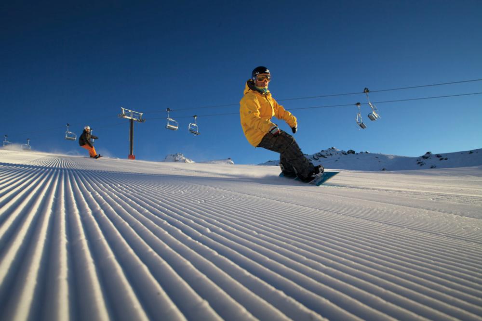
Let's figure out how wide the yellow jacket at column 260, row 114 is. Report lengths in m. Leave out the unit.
0.53
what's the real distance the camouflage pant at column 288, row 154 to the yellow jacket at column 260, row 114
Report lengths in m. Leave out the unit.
0.65
